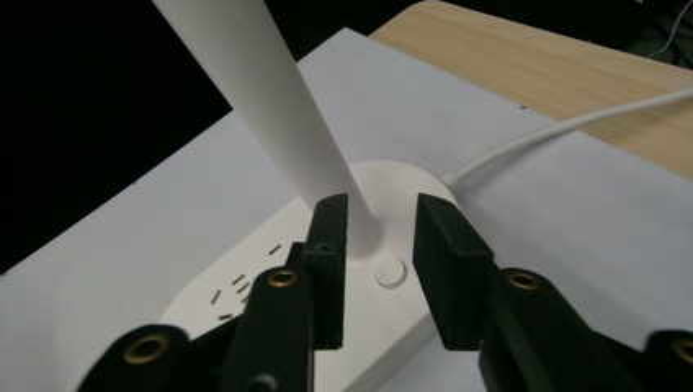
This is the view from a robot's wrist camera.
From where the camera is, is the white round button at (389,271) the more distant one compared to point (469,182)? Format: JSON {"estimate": false}
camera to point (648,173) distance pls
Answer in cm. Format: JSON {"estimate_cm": 18.2}
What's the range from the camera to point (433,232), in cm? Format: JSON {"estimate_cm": 8.8}
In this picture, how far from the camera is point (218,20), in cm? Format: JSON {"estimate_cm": 8.1}
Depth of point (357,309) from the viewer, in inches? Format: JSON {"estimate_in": 6.3}
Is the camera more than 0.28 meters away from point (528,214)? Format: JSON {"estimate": false}
